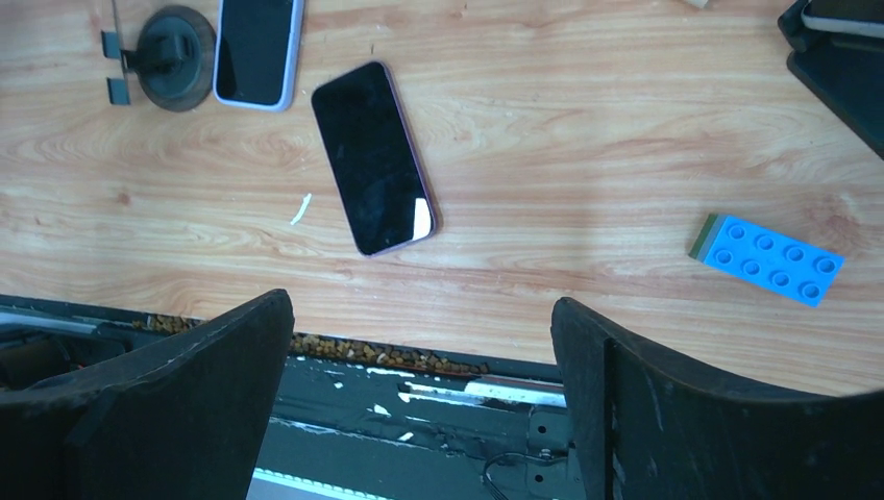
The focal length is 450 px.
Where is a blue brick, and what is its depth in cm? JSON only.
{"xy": [766, 258], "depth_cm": 25.7}
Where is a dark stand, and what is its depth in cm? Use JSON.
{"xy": [834, 63], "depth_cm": 26.1}
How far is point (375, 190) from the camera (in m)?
0.36
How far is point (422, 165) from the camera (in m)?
0.35
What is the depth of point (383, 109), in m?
0.35
